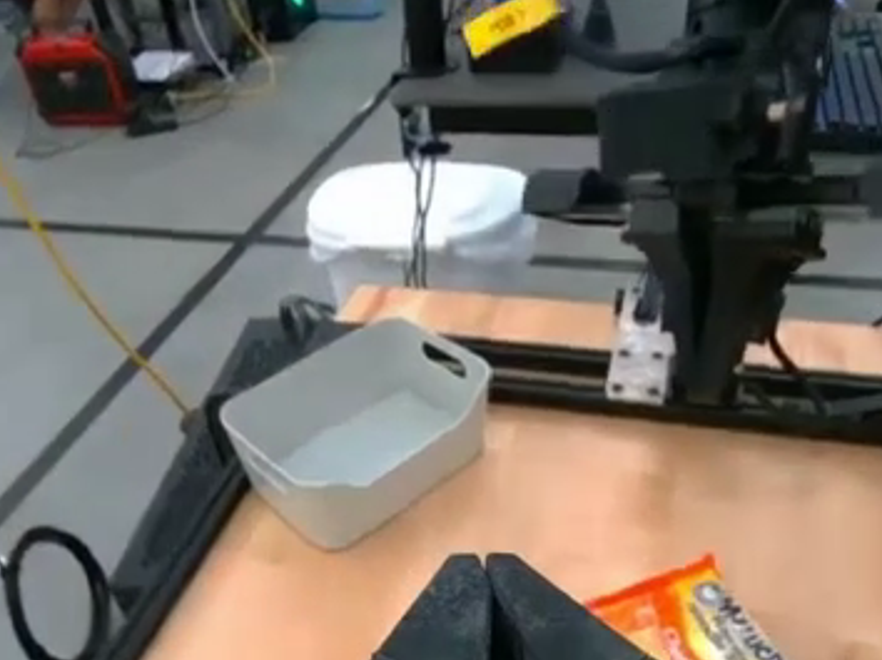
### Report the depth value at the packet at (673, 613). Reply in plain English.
It's 20.2 inches away.

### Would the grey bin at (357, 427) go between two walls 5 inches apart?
no

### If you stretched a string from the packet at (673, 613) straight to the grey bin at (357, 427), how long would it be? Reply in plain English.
approx 12.7 inches

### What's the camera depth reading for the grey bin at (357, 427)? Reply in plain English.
Depth: 28.3 inches.

